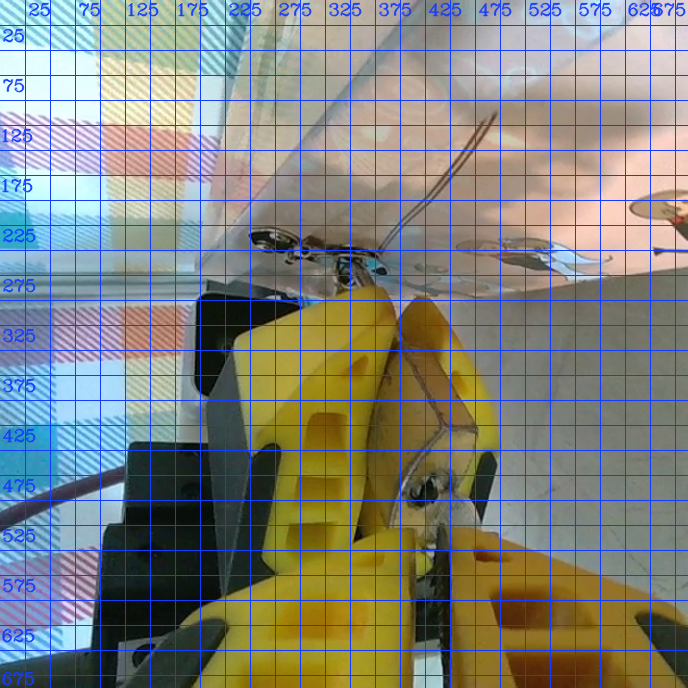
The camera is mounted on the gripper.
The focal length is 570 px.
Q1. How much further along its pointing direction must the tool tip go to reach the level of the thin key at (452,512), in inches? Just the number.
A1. 0.6

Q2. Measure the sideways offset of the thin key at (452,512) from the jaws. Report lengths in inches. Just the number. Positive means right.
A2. 0.2

